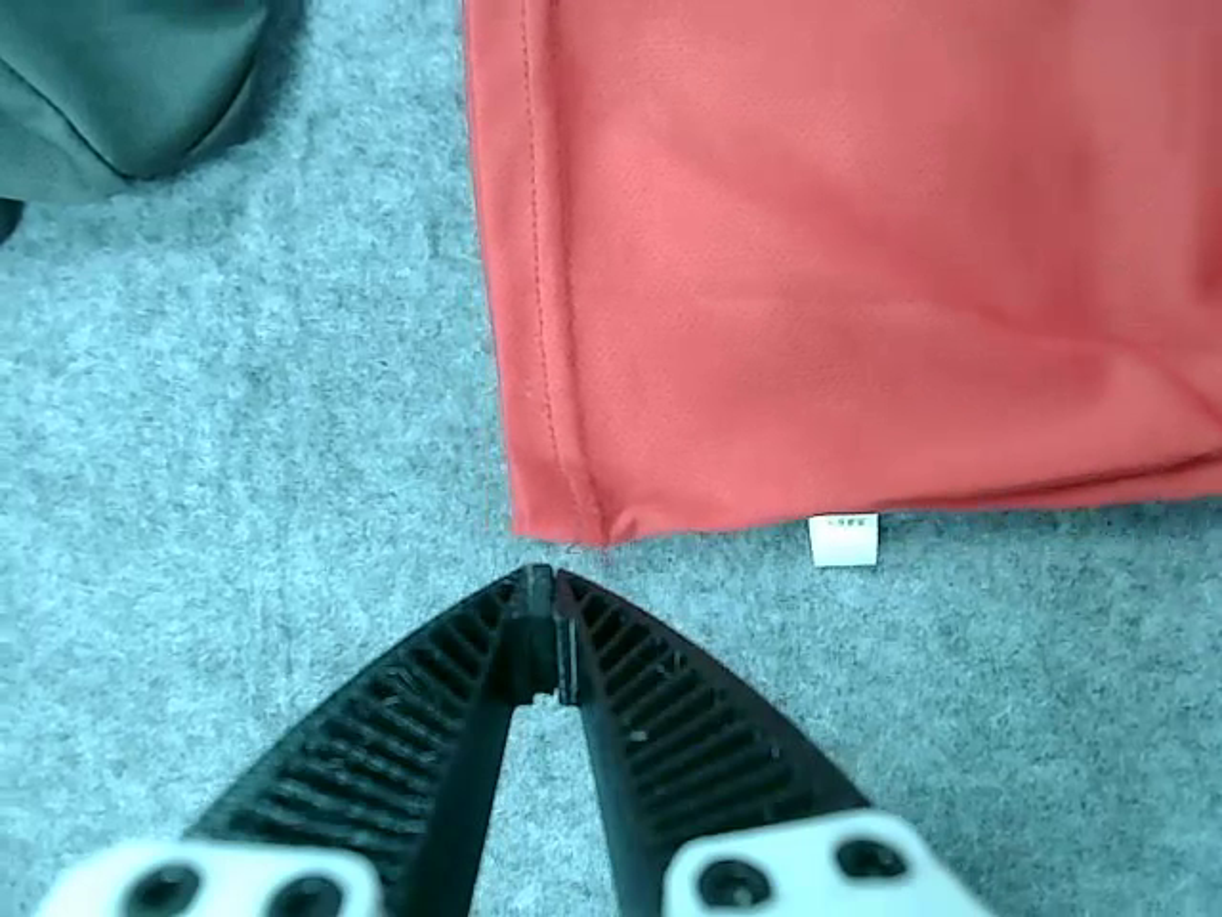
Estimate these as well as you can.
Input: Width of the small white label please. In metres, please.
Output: 0.016 m.
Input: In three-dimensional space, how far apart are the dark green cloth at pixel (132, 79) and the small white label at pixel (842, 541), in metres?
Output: 0.182 m.
